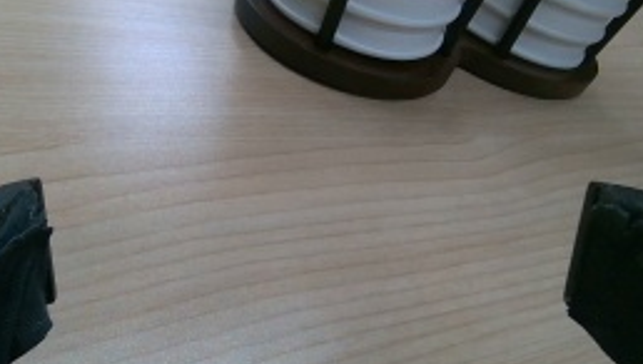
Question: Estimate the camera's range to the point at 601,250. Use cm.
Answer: Depth: 8.8 cm.

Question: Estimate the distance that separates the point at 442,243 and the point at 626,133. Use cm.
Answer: That's roughly 16.2 cm.

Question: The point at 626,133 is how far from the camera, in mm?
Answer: Depth: 290 mm.

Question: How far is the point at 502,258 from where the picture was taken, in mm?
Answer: Maybe 187 mm.

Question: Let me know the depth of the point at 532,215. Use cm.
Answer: It's roughly 21.0 cm from the lens.

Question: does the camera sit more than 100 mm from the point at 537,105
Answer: Yes

